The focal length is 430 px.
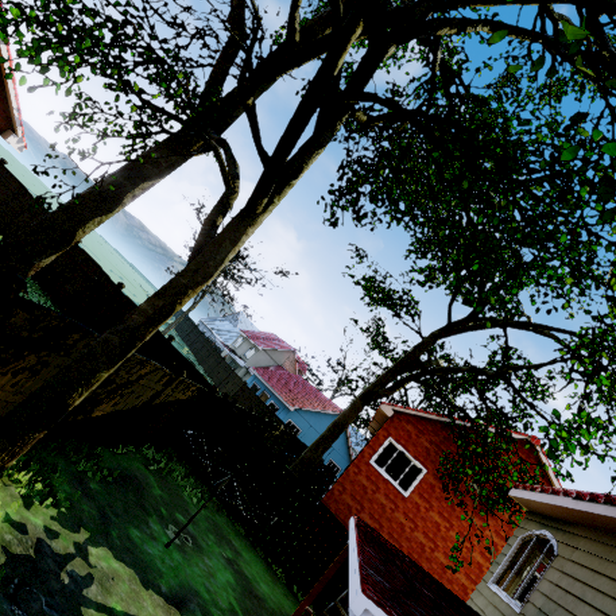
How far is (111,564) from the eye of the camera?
24.8ft

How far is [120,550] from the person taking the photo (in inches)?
318

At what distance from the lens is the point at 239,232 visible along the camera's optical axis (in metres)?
6.00

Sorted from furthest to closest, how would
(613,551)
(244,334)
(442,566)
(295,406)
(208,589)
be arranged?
1. (244,334)
2. (295,406)
3. (442,566)
4. (208,589)
5. (613,551)

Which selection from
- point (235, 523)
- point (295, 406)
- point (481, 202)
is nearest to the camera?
point (481, 202)

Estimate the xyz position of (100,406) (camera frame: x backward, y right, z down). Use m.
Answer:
(-9.46, -4.47, 2.06)

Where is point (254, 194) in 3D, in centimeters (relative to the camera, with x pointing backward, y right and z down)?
(-596, -77, -162)

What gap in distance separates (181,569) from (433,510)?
12.5 m

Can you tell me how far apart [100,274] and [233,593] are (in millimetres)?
12895

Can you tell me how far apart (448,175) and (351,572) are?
15.9 feet

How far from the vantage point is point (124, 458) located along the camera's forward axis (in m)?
11.4

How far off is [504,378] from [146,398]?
10.2m

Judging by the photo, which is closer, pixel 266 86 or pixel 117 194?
pixel 117 194

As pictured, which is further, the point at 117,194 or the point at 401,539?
the point at 401,539

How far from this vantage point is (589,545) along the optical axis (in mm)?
8085

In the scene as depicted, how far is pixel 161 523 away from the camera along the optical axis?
33.5 feet

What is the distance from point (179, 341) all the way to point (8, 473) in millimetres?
46460

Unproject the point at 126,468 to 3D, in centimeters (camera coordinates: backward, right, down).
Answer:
(-1099, -449, 388)

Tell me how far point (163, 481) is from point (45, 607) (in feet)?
21.9

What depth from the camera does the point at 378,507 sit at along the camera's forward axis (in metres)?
18.9

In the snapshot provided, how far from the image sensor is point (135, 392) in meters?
10.3

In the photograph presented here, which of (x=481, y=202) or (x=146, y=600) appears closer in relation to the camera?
(x=481, y=202)

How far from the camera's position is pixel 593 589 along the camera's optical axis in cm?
722
